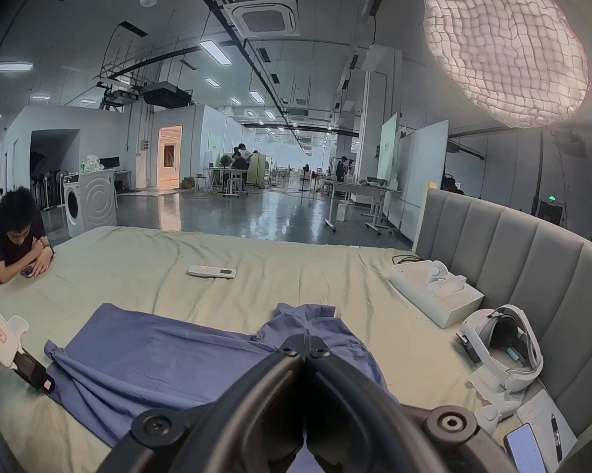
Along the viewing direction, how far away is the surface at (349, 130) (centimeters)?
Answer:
656.5 cm
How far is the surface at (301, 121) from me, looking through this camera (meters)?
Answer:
6.826 m
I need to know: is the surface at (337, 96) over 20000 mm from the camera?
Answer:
No
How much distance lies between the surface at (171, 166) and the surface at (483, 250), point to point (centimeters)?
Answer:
830.7 cm
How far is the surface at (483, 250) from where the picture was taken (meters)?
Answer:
0.528 m
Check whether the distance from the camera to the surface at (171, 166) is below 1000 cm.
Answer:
Yes
